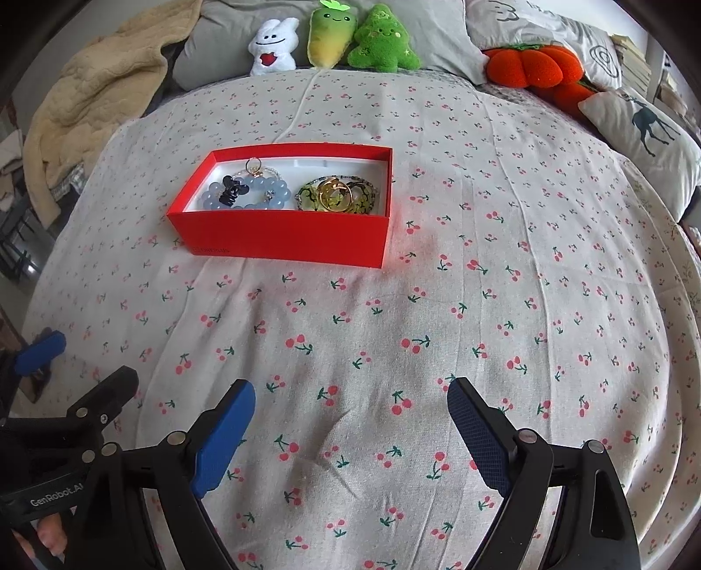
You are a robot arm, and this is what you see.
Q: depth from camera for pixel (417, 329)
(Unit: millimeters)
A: 180 mm
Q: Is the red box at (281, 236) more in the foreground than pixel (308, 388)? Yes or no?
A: no
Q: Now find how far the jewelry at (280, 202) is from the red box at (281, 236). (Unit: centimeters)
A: 2.9 cm
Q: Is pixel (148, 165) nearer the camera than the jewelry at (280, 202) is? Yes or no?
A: no
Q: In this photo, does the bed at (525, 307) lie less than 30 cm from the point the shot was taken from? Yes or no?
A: yes
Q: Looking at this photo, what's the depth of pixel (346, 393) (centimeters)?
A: 16.3 cm
